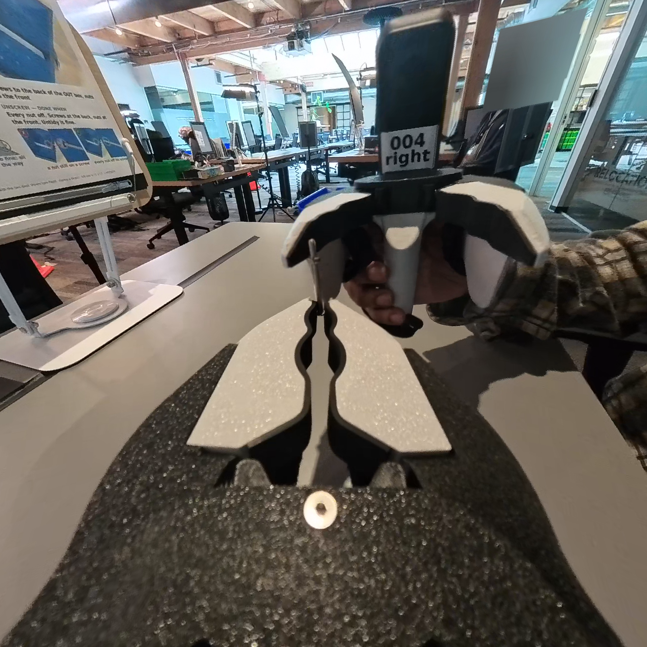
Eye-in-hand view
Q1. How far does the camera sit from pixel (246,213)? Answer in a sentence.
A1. I'd say 133.7 inches.

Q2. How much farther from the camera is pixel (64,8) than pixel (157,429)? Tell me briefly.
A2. Something like 150.3 inches.

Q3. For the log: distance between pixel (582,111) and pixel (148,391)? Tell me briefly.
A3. ~218.1 inches

